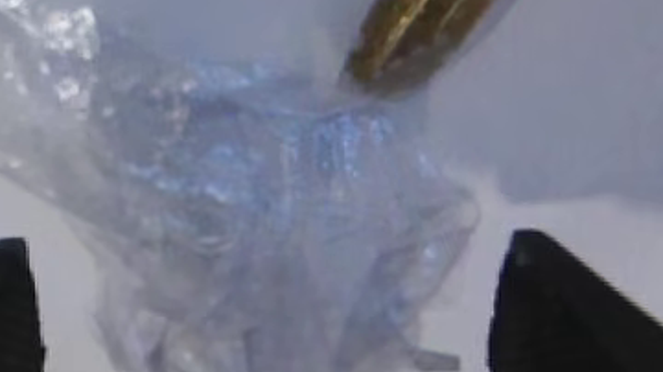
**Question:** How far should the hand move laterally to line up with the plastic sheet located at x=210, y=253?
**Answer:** Left: 8 mm.

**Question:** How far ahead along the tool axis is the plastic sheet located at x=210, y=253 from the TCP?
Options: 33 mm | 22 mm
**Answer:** 33 mm

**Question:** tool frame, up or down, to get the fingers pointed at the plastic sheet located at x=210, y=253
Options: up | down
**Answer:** down

